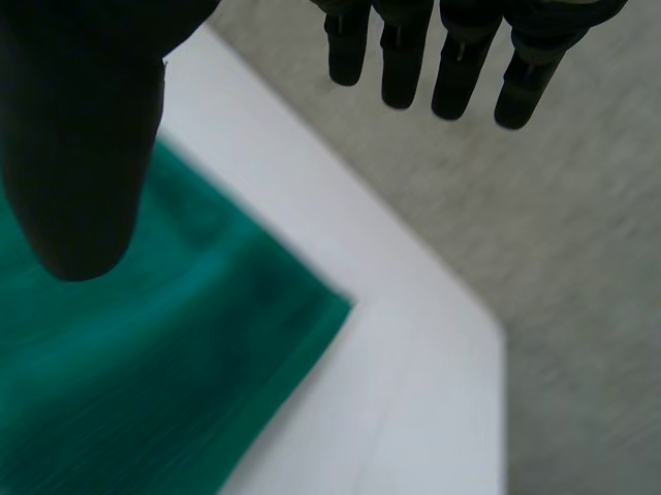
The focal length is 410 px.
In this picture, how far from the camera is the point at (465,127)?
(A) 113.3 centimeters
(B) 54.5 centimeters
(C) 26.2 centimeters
(B) 54.5 centimeters
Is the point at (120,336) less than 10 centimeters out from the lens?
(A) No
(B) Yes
(A) No
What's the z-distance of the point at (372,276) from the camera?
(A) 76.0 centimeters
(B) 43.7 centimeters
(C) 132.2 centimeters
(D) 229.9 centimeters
(B) 43.7 centimeters
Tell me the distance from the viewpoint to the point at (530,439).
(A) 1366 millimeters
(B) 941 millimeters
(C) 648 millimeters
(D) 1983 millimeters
(C) 648 millimeters
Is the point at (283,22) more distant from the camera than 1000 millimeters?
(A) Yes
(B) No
(B) No
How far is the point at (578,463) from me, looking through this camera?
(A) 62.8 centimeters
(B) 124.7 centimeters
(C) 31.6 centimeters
(A) 62.8 centimeters
